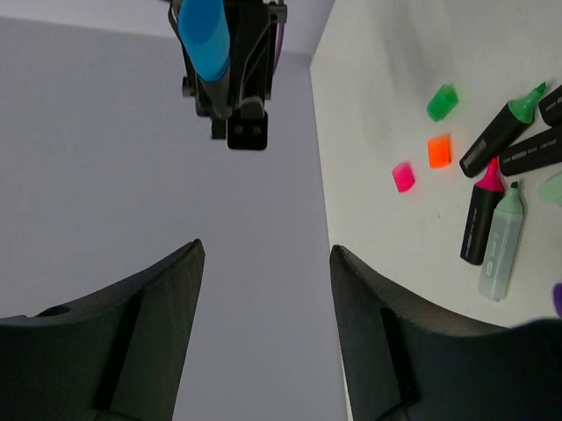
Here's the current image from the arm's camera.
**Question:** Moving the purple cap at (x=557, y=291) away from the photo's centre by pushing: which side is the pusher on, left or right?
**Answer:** left

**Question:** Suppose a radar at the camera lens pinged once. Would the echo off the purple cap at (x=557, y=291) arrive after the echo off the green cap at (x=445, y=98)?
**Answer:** no

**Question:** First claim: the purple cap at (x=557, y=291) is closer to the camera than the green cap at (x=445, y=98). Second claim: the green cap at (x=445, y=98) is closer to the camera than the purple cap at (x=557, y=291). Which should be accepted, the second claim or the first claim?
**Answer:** the first claim

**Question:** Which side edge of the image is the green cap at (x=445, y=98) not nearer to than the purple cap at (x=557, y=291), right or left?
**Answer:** right

